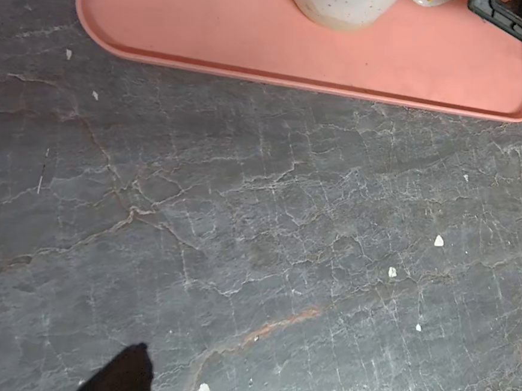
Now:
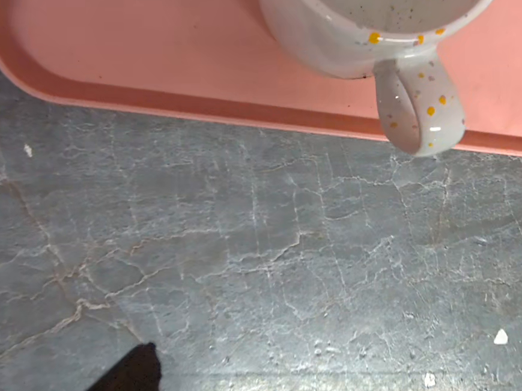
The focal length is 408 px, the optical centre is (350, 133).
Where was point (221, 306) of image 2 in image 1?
[239, 214]
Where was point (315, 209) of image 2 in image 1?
[304, 146]
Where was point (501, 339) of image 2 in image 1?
[439, 242]
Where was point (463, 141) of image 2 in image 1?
[403, 100]
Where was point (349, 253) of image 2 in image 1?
[329, 178]
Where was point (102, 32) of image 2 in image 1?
[153, 16]
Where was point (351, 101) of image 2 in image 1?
[325, 72]
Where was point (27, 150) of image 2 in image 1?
[94, 95]
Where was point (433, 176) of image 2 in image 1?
[383, 126]
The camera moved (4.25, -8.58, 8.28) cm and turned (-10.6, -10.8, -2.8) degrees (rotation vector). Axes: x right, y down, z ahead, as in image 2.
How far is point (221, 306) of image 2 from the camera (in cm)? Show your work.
In image 1: (239, 214)
Lens distortion: small, but non-square pixels can throw off triangulation
Estimated depth ≈ 20.7 cm
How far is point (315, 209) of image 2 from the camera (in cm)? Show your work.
In image 1: (304, 146)
Lens distortion: small
Corrected for the turn = (304, 146) rotated by (10.6, 10.8, 2.8) degrees = (383, 70)
Disparity in y = 70 - 209 = -139 px
Pixels from centre = 70 - 133 = -63 px
Depth = (focal length × move down - pixels from centre × move ahead) / disparity = (408 × (-8.58) - (-63) × 8.28) / (-139) = (-3500.64 - (-521.64)) / (-139) = -2979 / (-139) = 21.4 cm
